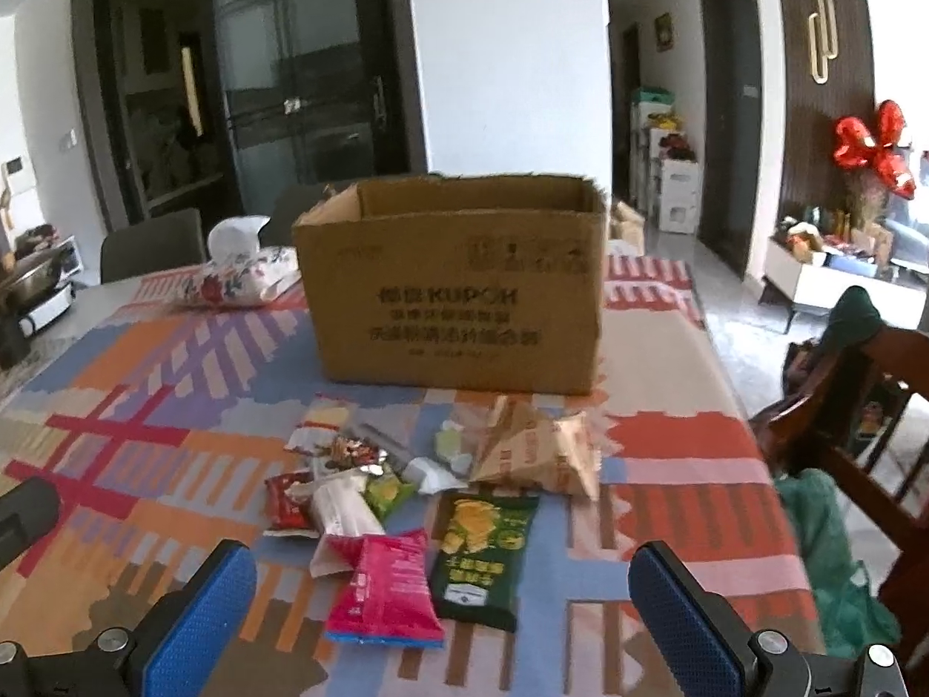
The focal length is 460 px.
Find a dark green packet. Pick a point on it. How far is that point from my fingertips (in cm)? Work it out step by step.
Where the fingertips would meet: pixel (446, 532), depth ≈ 12.9 cm
Dark green packet: pixel (485, 557), depth ≈ 23.4 cm
Ahead = object depth - fingertip depth = 23.4 - 12.9 = 10.5 cm
Right of the fingertips ≈ 2.2 cm
Down from the fingertips ≈ 4.4 cm
Straight-line distance = √(ahead² + right² + down²) = √(10.5² + 2.2² + 4.4²) = 11.6 cm
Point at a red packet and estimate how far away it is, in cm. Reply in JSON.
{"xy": [288, 501], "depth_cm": 26.9}
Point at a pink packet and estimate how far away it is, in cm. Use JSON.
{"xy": [388, 590], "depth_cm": 20.5}
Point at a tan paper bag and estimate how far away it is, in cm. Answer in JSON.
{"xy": [537, 449], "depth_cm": 27.2}
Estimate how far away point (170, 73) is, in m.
1.98
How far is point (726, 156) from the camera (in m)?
2.49
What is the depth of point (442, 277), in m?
0.31
